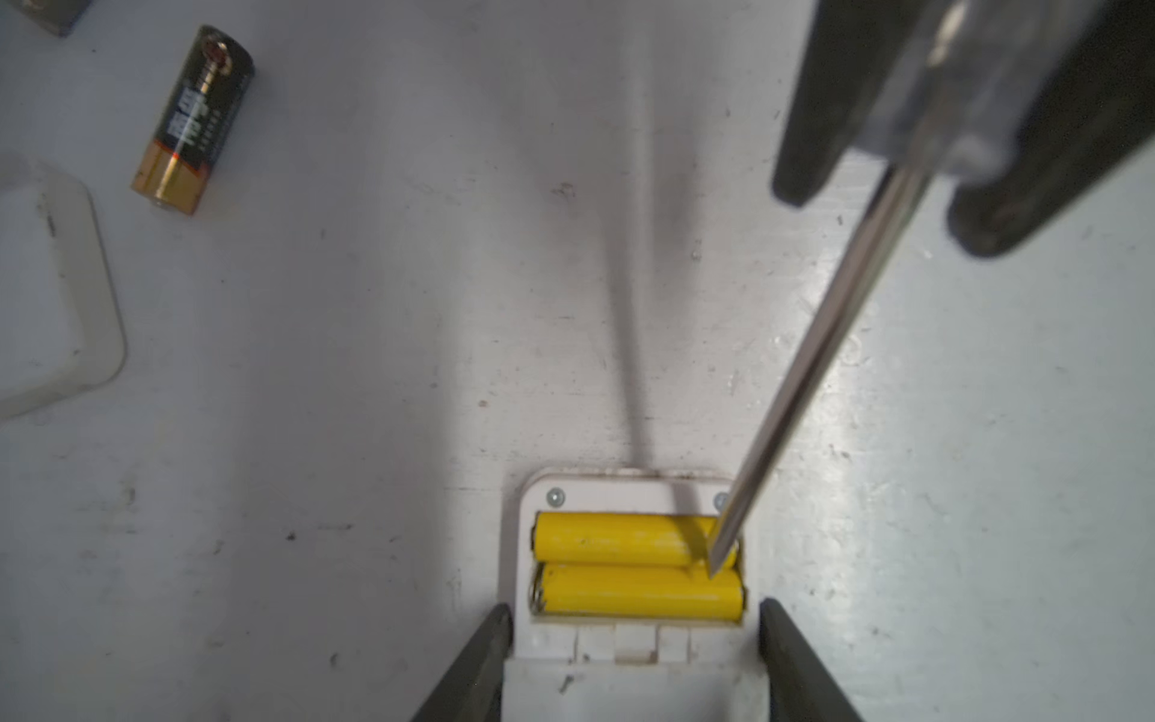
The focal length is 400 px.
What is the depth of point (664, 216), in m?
0.103
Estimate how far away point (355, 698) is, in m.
0.096
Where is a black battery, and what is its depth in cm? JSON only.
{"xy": [194, 119], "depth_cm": 10.2}
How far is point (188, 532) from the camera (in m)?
0.099
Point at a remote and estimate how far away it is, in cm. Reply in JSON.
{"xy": [630, 671], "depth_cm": 8.2}
